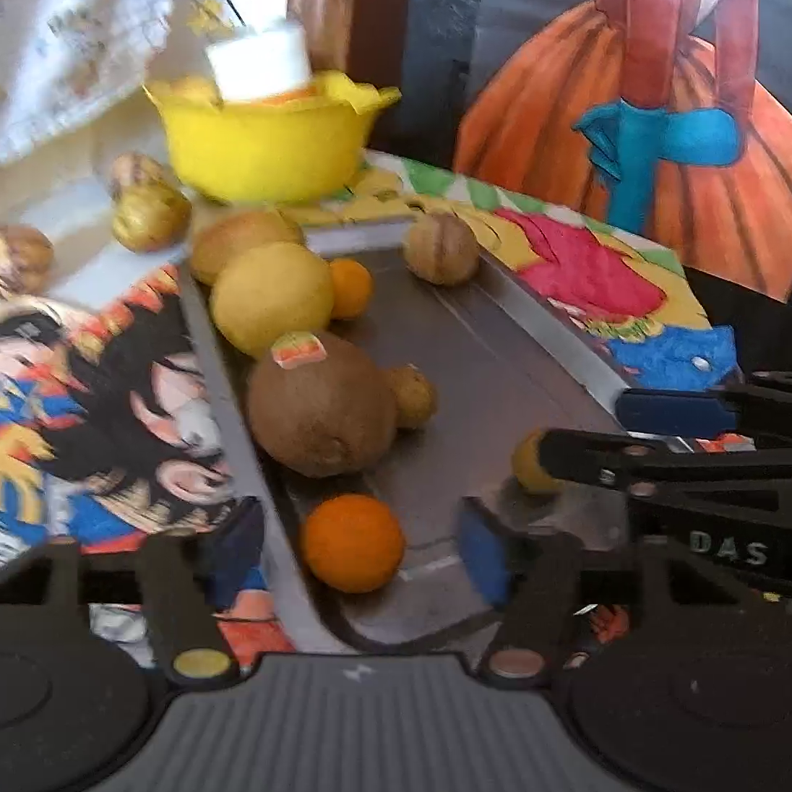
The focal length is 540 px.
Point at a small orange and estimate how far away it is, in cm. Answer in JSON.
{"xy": [353, 542], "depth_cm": 16.6}
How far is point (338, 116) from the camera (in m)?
0.368
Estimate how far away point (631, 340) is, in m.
0.296
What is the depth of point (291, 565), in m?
0.166
